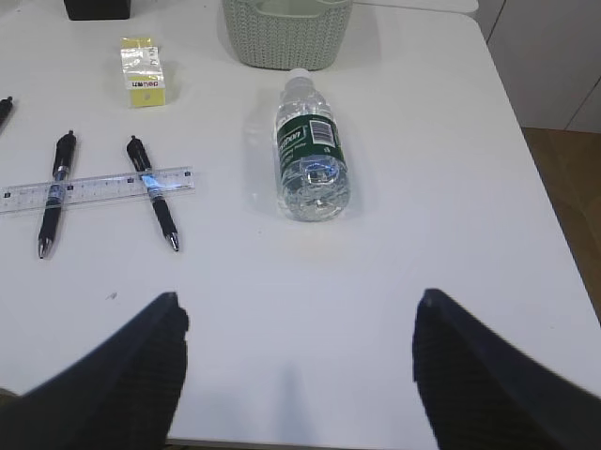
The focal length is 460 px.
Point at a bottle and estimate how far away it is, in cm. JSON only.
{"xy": [310, 151], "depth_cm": 39.2}
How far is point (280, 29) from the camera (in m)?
0.503
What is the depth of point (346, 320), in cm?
36.0
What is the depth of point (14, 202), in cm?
39.8
